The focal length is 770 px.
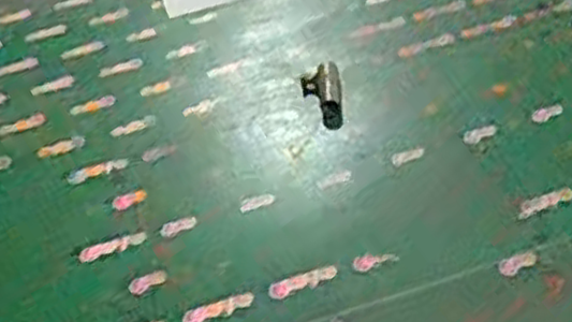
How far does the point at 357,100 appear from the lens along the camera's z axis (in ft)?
2.683

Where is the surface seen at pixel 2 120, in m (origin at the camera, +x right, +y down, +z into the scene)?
(-0.309, -0.044, 0.862)

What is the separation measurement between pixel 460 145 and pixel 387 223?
0.119 metres

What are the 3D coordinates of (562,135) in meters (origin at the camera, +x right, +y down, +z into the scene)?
(0.274, -0.025, 0.750)

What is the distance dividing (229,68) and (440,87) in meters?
0.237

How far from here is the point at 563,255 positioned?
0.649 metres

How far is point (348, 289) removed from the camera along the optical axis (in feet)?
2.149

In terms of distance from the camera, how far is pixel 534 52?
82.9 centimetres

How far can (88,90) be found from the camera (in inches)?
34.61

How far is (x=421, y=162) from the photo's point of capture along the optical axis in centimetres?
74.4

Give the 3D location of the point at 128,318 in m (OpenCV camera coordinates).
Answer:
(-0.135, 0.135, 0.666)

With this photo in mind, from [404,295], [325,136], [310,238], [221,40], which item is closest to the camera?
[404,295]

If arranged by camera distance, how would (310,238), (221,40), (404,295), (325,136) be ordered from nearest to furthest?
(404,295) → (310,238) → (325,136) → (221,40)

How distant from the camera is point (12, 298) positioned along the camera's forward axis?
693mm

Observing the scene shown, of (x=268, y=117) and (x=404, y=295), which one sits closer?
(x=404, y=295)

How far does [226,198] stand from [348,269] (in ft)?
0.488

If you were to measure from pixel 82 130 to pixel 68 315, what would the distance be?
230 millimetres

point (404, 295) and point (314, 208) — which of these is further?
point (314, 208)

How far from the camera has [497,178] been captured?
2.358 ft

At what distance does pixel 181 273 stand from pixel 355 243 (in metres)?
0.158

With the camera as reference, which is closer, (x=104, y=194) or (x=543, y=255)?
(x=543, y=255)

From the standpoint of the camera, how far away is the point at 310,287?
0.665 metres

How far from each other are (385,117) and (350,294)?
0.719ft
